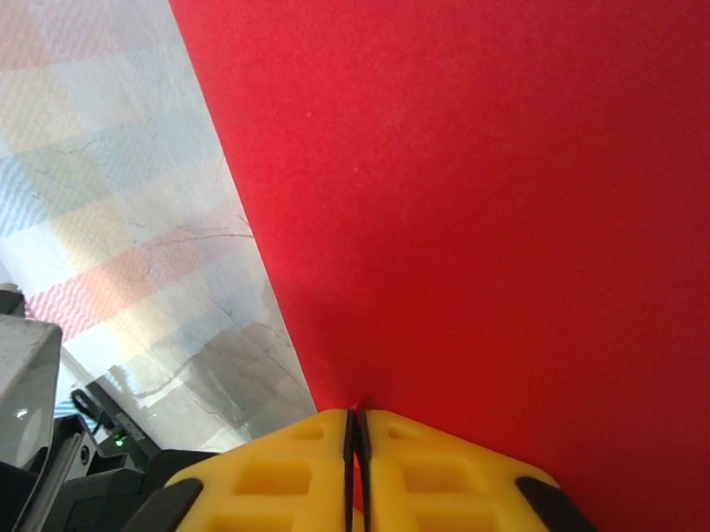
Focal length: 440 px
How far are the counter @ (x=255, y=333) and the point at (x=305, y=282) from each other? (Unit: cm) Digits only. 3.7
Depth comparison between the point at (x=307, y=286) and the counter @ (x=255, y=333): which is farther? counter @ (x=255, y=333)
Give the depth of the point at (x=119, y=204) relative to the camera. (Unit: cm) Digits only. 13.5
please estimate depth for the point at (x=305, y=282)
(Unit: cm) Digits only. 8.3
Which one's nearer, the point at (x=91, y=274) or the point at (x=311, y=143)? point at (x=311, y=143)
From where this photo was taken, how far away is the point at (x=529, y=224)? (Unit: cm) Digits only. 4.8
